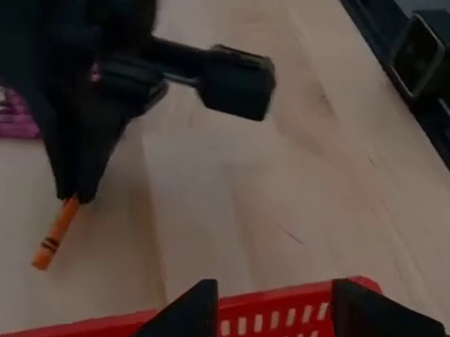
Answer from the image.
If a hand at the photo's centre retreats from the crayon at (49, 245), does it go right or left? Right
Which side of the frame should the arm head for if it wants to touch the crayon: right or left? Left
